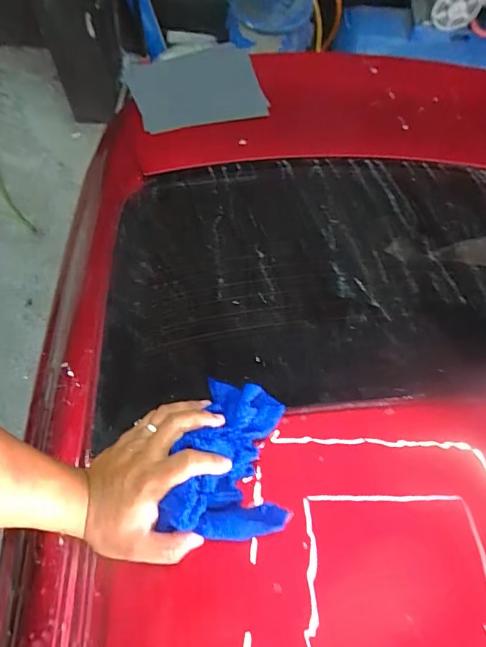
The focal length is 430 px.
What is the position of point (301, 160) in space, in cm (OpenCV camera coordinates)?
(12.7, -35.5, 93.9)

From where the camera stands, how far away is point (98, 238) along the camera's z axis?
0.853 metres

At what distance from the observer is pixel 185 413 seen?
42.5cm

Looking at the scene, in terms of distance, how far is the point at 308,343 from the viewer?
54.9 centimetres

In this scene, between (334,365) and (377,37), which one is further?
(377,37)

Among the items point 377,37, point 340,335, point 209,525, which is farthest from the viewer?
point 377,37

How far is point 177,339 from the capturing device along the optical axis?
1.852ft

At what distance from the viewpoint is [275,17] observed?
199.3 centimetres

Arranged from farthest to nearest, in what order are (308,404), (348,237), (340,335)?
(348,237) → (340,335) → (308,404)

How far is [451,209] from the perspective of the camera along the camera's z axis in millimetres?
844

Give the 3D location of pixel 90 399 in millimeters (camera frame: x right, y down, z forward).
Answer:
(-186, 93, 526)

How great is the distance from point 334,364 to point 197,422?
0.194 meters

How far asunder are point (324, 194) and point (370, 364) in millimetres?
494

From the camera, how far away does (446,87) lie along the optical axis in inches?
41.86

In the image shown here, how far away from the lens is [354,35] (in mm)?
2170

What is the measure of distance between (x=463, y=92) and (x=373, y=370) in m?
0.917

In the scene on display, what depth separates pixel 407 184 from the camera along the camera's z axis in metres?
0.938

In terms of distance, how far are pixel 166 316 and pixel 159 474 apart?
255 millimetres

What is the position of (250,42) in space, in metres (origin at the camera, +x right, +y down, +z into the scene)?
(0.036, -1.318, 2.024)

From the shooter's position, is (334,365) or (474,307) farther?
(474,307)

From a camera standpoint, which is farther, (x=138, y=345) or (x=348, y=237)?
(x=348, y=237)

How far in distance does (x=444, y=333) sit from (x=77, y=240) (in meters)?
0.726

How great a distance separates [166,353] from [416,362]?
0.314 m
